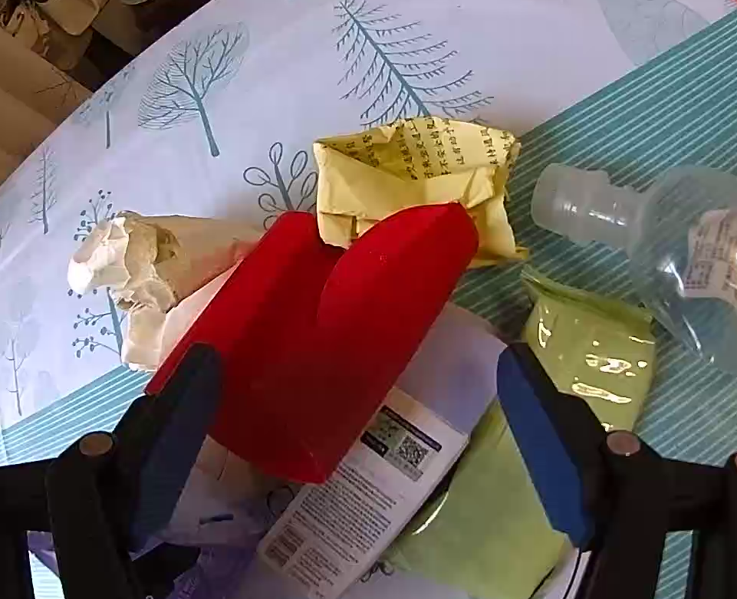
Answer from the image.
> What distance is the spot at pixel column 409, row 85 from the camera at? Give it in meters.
It's roughly 0.21 meters from the lens.
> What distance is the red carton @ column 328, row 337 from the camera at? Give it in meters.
It's roughly 0.14 meters from the lens.
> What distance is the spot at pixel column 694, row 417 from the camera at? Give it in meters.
It's roughly 0.14 meters from the lens.
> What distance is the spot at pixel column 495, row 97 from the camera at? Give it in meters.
It's roughly 0.20 meters from the lens.
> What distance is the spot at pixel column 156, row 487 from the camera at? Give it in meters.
It's roughly 0.08 meters from the lens.
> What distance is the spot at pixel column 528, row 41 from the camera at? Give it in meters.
It's roughly 0.20 meters from the lens.
